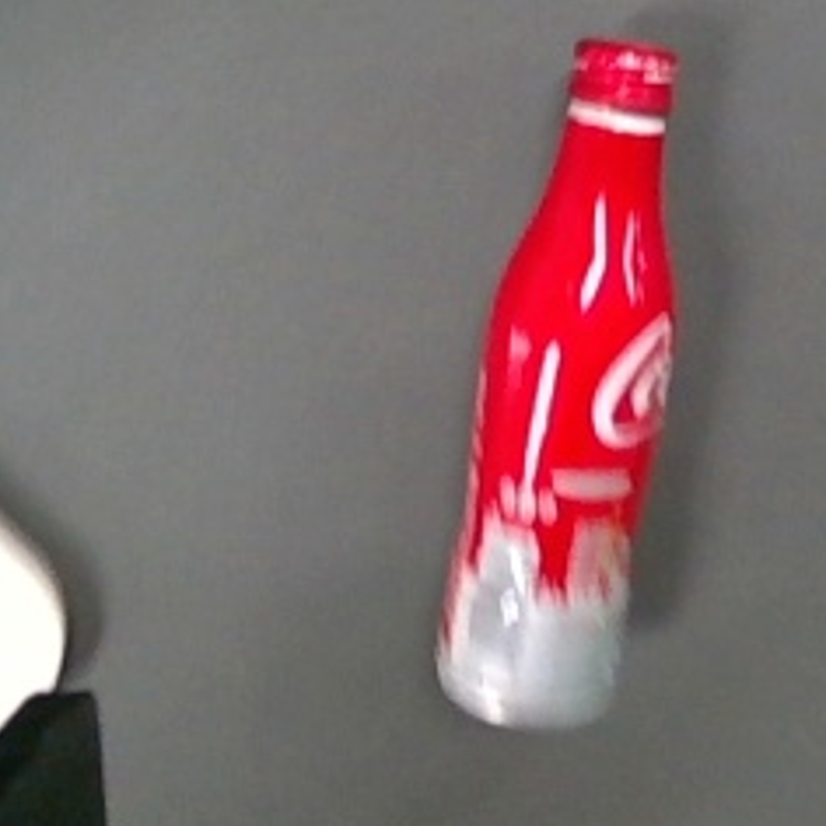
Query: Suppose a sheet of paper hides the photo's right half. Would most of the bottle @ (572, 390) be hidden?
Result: Yes.
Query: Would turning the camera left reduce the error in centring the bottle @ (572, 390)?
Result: No.
